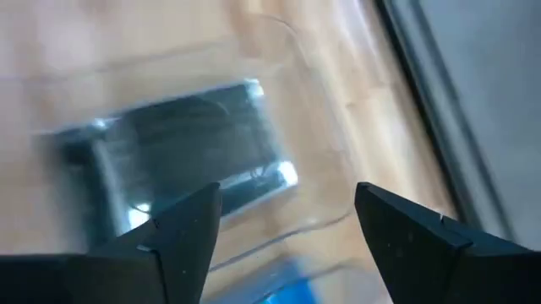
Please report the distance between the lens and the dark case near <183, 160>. ~0.28m
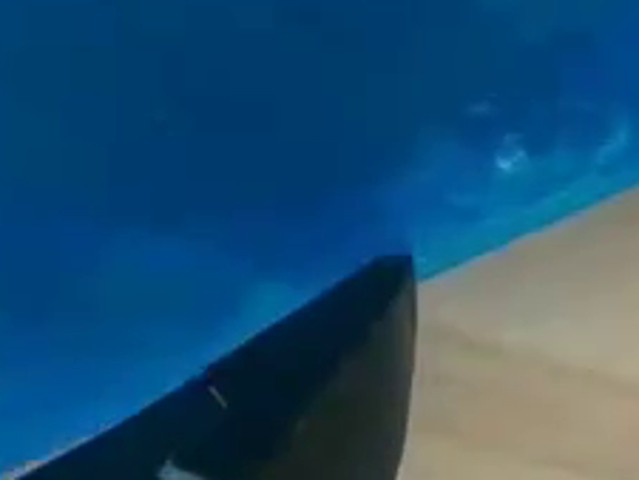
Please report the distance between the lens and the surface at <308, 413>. ~0.07m
